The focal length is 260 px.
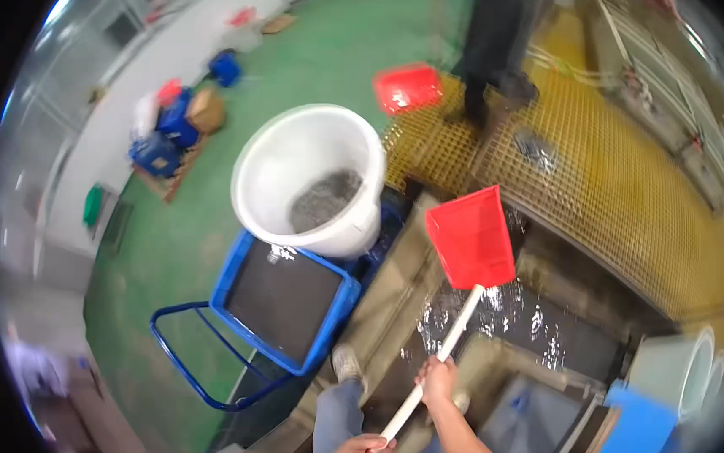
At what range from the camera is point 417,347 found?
1395 millimetres

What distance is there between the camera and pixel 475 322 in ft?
4.168

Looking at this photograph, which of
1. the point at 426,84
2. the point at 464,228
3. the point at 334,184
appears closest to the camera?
the point at 464,228

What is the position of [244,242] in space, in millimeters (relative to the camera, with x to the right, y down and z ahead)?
(-580, 76, 1185)

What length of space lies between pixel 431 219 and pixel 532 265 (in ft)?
2.986

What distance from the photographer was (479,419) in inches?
36.60

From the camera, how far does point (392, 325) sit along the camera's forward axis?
3.961 feet

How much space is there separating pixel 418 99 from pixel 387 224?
2.312 ft

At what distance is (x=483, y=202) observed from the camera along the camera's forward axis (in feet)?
2.279

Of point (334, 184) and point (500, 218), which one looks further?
point (334, 184)

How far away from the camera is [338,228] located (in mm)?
808

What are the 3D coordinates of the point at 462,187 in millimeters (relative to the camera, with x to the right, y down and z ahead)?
(500, -200, 1215)

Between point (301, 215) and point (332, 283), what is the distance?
0.513 m

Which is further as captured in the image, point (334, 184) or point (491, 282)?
point (334, 184)

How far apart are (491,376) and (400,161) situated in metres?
1.346

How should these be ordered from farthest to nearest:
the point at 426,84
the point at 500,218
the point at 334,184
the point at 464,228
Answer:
the point at 334,184 → the point at 426,84 → the point at 464,228 → the point at 500,218

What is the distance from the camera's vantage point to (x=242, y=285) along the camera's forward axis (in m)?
1.155

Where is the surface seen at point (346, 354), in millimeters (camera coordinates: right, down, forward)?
(-77, 576, 1065)

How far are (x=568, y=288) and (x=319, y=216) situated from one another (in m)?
1.600

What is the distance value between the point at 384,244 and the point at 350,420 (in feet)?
3.139

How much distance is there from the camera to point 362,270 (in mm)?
1375

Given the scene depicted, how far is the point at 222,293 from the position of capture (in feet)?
3.719

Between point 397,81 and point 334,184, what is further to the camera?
point 334,184
